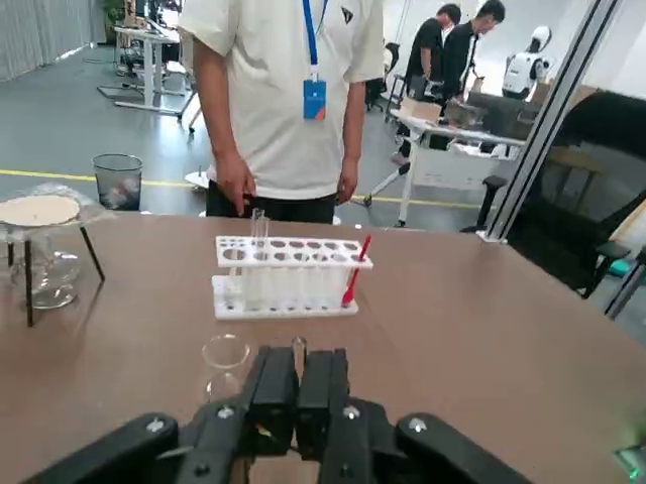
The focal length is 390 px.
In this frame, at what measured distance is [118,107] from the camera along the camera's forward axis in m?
4.084

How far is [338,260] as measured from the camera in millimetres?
583

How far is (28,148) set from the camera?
2734 millimetres

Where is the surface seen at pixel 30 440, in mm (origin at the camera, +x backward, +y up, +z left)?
(-360, -181, 274)

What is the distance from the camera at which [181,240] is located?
702mm

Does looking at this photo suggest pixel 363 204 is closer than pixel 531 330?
No

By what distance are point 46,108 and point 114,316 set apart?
4067 millimetres

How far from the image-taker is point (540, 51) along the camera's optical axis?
3.881 meters

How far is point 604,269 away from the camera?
1567mm

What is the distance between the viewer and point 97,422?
1.265 ft

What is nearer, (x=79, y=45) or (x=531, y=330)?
(x=531, y=330)

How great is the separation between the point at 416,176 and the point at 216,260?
2.175 metres

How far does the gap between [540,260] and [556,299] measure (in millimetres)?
1100

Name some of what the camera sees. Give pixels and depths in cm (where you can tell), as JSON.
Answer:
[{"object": "white shirt", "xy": [278, 102], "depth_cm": 88.6}, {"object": "thin clear glass tube", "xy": [296, 349]}, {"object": "beaker", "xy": [223, 357]}, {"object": "rack", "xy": [288, 278], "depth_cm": 55.9}, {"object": "red-tipped stick", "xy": [353, 272], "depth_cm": 61.2}]

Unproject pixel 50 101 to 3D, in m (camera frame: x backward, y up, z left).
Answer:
(-3.785, 1.419, 2.692)

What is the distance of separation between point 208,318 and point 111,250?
0.227 metres

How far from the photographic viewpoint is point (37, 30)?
4694 millimetres

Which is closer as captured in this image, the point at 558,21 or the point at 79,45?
the point at 558,21
